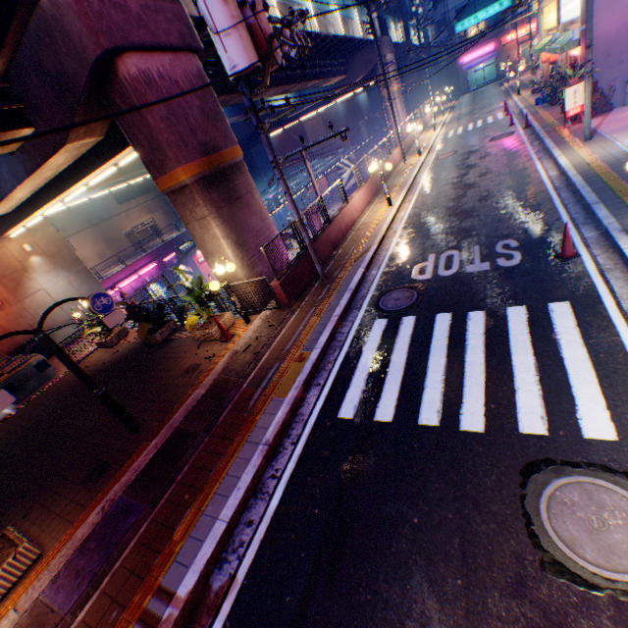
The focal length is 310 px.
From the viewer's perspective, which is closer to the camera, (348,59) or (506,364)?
(506,364)

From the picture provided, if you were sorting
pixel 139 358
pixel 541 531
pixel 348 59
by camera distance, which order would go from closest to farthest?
pixel 541 531, pixel 139 358, pixel 348 59

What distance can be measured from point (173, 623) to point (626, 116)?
21.4 metres

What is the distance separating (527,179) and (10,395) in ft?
55.5

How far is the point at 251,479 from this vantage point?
18.0 ft

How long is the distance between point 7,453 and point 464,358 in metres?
13.1

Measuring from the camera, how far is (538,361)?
5426 millimetres

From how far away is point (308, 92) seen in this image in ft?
114

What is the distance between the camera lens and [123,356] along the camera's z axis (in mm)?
12500

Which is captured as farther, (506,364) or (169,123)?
(169,123)

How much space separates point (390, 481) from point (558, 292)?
5.31 metres

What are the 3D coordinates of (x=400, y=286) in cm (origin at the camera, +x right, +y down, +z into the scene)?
(259, -83, 935)

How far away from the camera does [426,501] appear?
4.30 meters

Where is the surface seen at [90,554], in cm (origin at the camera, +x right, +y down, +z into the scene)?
(-377, 407, 530)

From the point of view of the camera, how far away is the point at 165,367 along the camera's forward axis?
1015 cm

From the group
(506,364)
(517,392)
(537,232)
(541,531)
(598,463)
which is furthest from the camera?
(537,232)

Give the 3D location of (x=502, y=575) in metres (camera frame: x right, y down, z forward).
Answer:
(2.05, 2.84, 3.42)

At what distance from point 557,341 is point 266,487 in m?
5.76

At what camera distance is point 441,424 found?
17.0ft

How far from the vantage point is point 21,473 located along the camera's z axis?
826 centimetres

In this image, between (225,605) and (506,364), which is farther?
(506,364)

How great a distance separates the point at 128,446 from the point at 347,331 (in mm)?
6011

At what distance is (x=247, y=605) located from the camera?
13.5 feet
